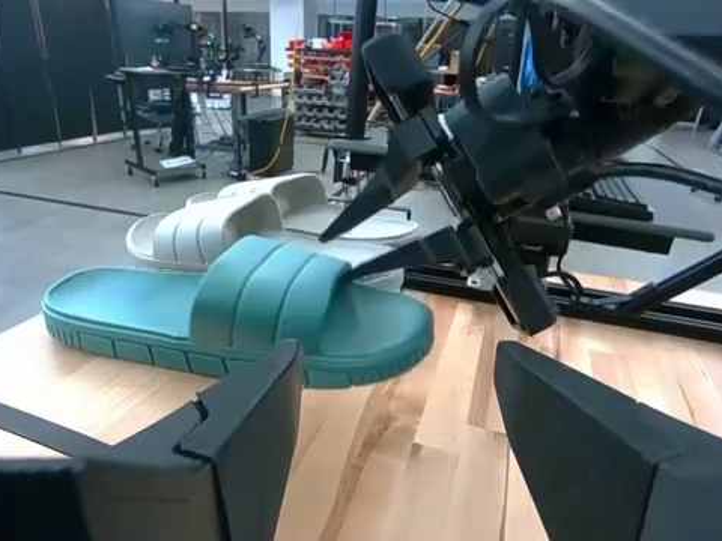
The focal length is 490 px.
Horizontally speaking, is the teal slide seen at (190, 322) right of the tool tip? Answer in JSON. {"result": false}
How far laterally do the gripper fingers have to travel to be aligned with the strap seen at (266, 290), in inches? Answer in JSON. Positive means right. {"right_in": -2.4}
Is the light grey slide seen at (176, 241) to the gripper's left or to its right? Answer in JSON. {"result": "left"}
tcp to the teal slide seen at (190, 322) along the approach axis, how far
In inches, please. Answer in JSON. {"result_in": 6.5}
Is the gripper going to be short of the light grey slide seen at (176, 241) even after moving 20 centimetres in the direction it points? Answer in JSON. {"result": true}
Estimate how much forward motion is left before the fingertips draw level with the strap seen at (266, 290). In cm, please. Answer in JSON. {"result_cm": 16.5}
